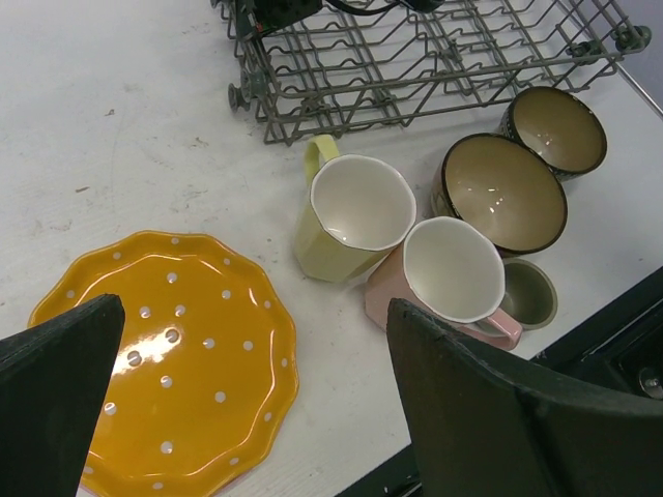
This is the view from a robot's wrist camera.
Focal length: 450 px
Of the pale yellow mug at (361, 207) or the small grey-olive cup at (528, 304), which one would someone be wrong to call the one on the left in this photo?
The small grey-olive cup
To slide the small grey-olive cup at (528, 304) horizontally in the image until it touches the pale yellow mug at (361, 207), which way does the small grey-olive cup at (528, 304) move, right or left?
Left
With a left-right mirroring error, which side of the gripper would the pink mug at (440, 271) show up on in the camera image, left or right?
Left
